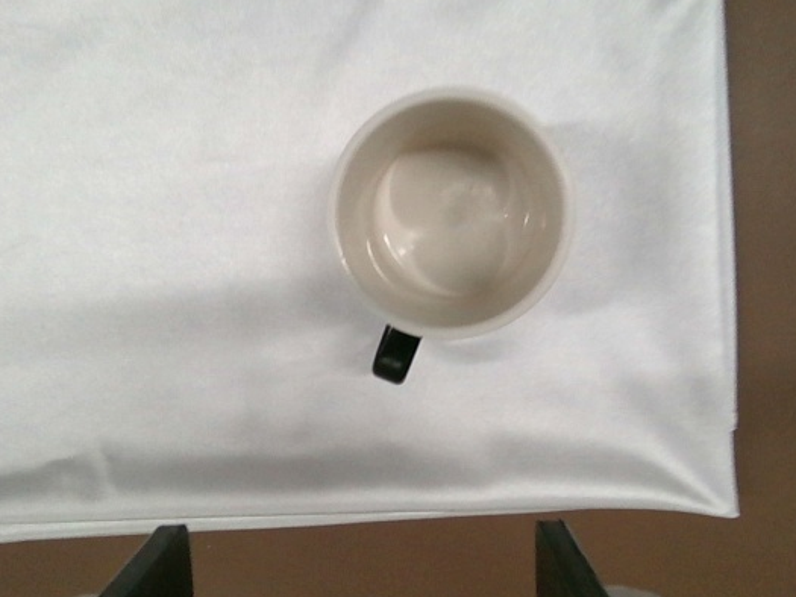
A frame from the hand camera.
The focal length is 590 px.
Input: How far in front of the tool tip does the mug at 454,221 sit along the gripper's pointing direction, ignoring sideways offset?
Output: roughly 15.6 cm
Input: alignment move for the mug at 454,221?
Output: 3.9 cm to the right, 9.2 cm up
